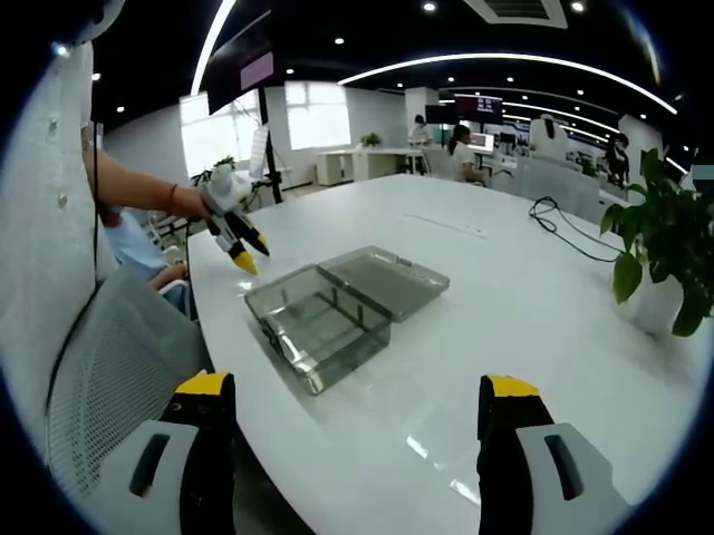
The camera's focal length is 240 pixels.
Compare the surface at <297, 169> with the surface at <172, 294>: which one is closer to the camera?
the surface at <172, 294>
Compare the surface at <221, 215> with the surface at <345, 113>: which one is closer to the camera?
the surface at <221, 215>
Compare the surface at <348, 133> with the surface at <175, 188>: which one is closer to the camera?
the surface at <175, 188>
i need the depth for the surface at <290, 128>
4.44 meters
